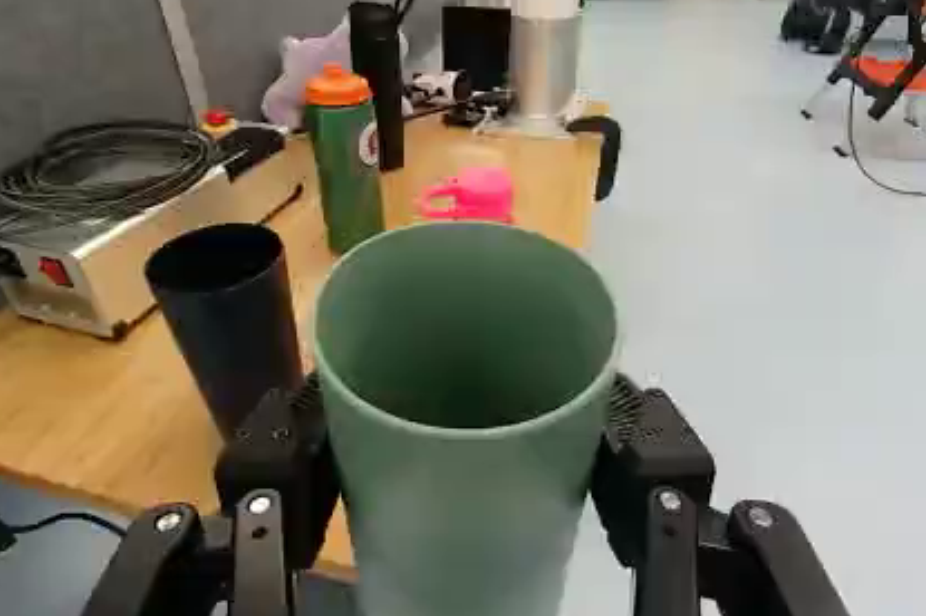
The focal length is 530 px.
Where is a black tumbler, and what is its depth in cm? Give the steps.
Location: (233, 318)
Edges: (179, 348), (291, 297)
Apparent span = sqrt((291 - 179)**2 + (348 - 297)**2) = 123 px
True span ~ 7.7 cm
Distance from the camera = focal length * true span / apparent span = 530 * 7.7 / 123 = 33.2 cm
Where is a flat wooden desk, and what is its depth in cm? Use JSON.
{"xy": [70, 402], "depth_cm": 46.4}
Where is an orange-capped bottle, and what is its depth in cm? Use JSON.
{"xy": [344, 168], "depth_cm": 59.7}
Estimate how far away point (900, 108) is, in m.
3.400
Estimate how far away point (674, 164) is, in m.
2.661
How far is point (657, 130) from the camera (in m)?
3.018
